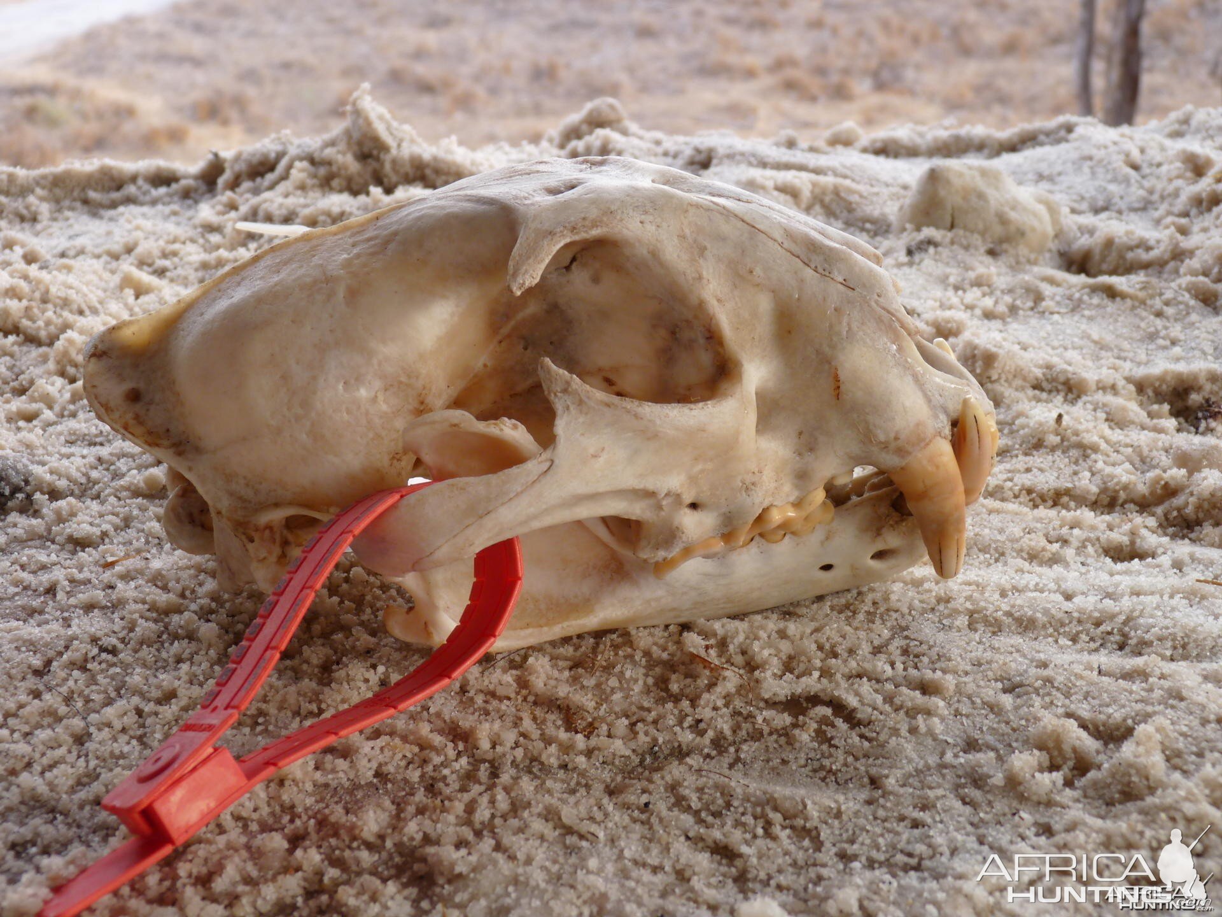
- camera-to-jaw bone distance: 34.7 cm
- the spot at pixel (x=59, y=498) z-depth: 40.0 cm
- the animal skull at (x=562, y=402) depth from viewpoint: 30.7 cm
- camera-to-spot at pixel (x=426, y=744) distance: 32.0 cm
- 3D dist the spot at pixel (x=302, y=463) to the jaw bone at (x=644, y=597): 8.6 cm
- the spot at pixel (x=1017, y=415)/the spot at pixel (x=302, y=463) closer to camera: the spot at pixel (x=302, y=463)
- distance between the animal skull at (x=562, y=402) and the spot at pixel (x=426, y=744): 7.9 cm
